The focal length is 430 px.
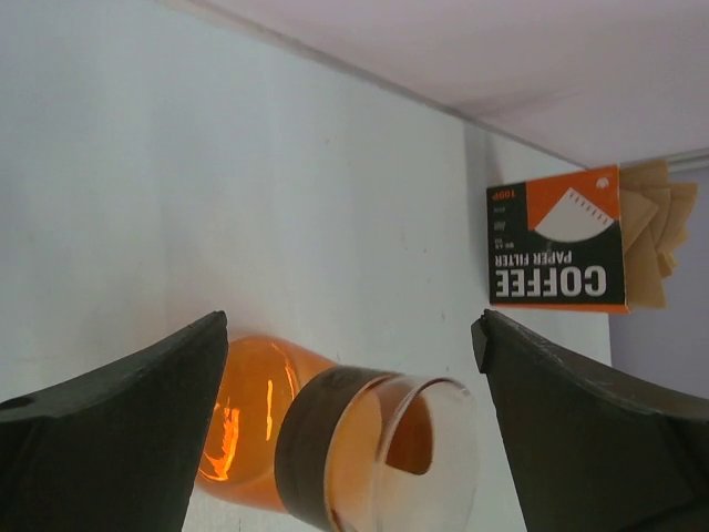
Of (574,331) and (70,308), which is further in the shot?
(574,331)

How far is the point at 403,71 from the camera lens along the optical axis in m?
0.363

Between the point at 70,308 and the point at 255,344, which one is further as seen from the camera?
the point at 255,344

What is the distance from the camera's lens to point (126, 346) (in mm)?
206

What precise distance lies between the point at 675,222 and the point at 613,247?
0.055 metres

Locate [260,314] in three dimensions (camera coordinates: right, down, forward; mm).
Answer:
(-59, 27, 262)

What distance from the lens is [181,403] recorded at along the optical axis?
0.358ft

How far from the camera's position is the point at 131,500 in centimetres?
8.6

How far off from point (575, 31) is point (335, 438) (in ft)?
1.093

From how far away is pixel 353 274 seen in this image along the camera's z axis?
0.324 m

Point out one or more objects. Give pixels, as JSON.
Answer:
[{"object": "beaker", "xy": [334, 432]}]

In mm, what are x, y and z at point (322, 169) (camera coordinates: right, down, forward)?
(-25, -71, 306)

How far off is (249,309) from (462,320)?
24.8 cm

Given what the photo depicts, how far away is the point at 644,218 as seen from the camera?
1.281 feet

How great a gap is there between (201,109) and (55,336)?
0.451ft

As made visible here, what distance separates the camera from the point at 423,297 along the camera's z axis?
0.388 meters

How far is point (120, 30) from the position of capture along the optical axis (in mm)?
211

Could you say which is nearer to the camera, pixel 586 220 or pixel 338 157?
pixel 338 157
